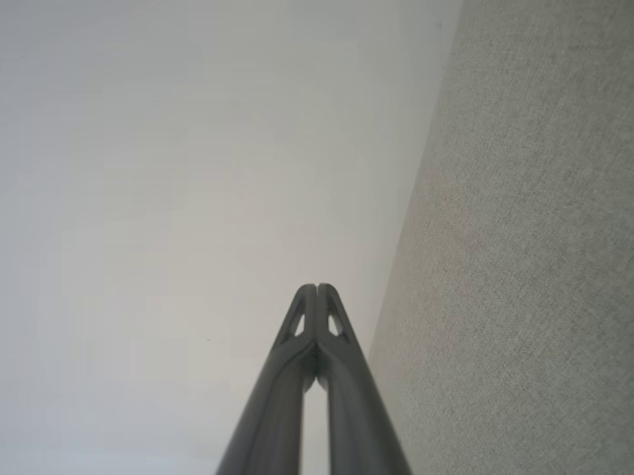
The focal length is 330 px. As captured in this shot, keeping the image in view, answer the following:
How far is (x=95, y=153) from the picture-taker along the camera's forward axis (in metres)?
0.551

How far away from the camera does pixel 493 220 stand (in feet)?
0.678

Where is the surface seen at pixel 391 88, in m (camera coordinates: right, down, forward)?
(0.119, -0.236, 0.517)

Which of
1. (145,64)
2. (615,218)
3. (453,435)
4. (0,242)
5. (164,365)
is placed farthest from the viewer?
(164,365)

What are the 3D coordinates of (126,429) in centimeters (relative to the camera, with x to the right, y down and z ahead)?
(-58.1, 58.8, 97.5)

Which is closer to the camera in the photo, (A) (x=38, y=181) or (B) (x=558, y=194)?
(B) (x=558, y=194)

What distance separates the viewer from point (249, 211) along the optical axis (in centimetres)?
61.8

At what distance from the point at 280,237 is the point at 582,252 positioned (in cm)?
54.0

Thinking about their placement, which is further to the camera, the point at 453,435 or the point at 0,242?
the point at 0,242

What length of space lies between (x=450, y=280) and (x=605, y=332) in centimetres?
12.4

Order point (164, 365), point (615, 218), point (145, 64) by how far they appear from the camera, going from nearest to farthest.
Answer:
point (615, 218), point (145, 64), point (164, 365)

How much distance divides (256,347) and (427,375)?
581mm

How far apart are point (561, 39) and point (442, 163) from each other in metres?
0.133

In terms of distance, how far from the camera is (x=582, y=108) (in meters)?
0.147

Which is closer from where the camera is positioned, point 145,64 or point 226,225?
point 145,64

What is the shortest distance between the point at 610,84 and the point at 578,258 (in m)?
0.076

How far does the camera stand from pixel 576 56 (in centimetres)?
15.1

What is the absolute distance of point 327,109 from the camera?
53.2cm

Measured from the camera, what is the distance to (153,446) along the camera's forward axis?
3.340 ft

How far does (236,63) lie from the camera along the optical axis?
1.621 feet

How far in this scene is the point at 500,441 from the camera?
0.615ft

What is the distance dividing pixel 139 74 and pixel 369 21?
1.176 feet

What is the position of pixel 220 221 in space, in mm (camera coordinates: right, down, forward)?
(-184, -31, 625)
